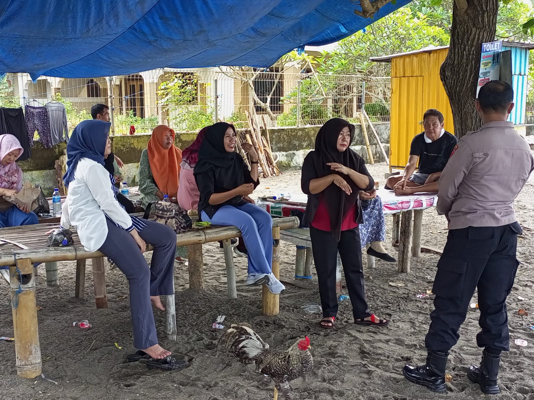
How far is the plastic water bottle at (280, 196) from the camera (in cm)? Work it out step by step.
Edge pixels: (273, 197), (290, 196)
Physical size: about 21.3 cm
Size in the image = sqrt((290 - 273)^2 + (197 - 196)^2) = 17 px
Focal length: about 520 px
Distance from the camera = focal length * physical size / size in the image = 520 * 21.3 / 17 = 651.5 cm
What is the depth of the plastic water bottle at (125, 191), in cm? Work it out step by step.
Edge pixels: (125, 181), (125, 197)
Physical size: about 20.4 cm
Size in the image = 197 - 181 = 16 px
Distance from the camera = focal length * physical size / size in the image = 520 * 20.4 / 16 = 663.0 cm
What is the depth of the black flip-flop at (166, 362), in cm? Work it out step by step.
Edge pixels: (146, 366), (193, 359)
Physical size: about 34.3 cm
Size in the image = sqrt((193 - 146)^2 + (366 - 359)^2) = 48 px
Distance from the camera = focal length * physical size / size in the image = 520 * 34.3 / 48 = 371.6 cm
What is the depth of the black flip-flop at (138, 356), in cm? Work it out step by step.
Edge pixels: (126, 359), (149, 355)
Physical size: about 17.2 cm
Size in the image = sqrt((149 - 126)^2 + (359 - 355)^2) = 23 px
Distance from the camera = focal length * physical size / size in the image = 520 * 17.2 / 23 = 388.9 cm
